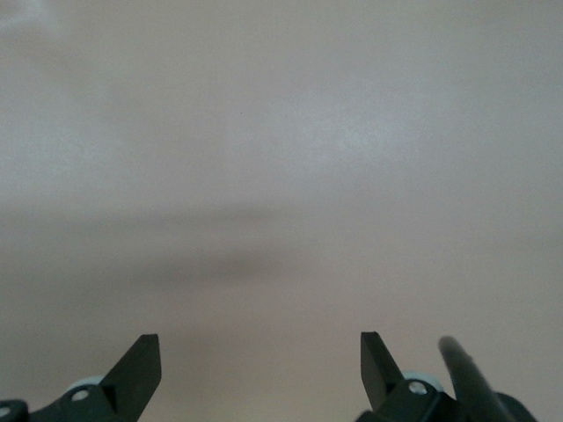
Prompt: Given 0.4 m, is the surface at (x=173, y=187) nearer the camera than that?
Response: no

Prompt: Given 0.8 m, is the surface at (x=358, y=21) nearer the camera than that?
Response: yes

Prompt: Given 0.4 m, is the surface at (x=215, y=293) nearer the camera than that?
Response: no

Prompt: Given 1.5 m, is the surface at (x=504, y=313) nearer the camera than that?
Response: yes

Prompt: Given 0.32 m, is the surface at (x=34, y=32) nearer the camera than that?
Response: no

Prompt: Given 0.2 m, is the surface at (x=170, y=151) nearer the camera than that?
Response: no

